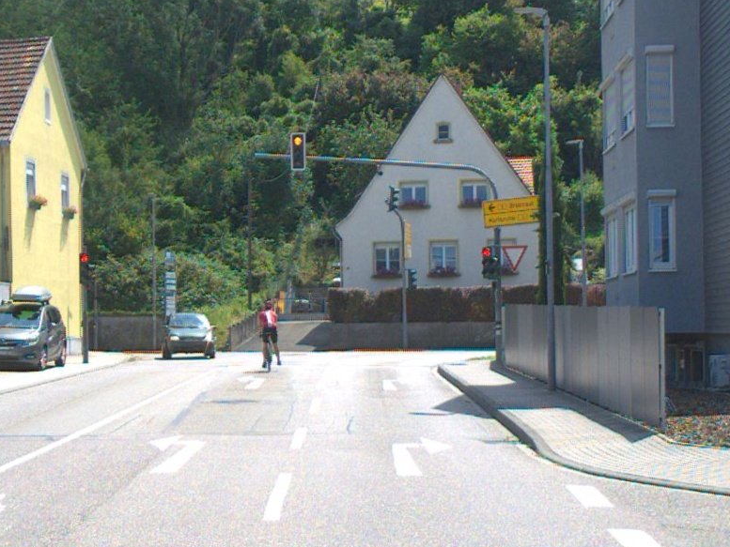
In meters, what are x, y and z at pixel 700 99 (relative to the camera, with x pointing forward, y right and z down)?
(29.61, 6.36, -3.16)

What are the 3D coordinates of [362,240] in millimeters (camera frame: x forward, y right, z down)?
(69787, -174, -1419)

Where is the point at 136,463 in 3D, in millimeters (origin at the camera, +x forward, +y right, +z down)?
(15674, -2381, 1894)

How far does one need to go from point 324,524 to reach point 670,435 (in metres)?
7.90

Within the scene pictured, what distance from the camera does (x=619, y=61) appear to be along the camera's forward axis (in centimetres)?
3071

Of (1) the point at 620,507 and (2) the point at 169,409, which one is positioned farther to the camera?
(2) the point at 169,409

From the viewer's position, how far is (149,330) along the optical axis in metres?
65.5

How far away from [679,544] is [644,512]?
1.73 metres

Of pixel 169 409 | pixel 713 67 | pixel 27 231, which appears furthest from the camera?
pixel 27 231

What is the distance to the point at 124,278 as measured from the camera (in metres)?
68.1

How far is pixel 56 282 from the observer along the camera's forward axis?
4833 centimetres

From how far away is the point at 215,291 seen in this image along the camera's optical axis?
7177 centimetres

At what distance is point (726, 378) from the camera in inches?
1067

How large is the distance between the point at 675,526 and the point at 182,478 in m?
4.88

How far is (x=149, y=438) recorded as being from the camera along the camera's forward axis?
1879cm

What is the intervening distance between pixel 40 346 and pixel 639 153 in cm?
1631

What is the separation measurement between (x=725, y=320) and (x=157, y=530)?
62.0ft

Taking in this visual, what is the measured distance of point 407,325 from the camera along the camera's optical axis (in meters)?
64.1

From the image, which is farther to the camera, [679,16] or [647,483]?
[679,16]

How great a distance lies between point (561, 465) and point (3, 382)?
19672 millimetres

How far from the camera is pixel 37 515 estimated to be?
11.6 metres

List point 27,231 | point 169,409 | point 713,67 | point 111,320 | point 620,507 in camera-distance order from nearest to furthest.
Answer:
1. point 620,507
2. point 169,409
3. point 713,67
4. point 27,231
5. point 111,320

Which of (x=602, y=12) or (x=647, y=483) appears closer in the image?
(x=647, y=483)
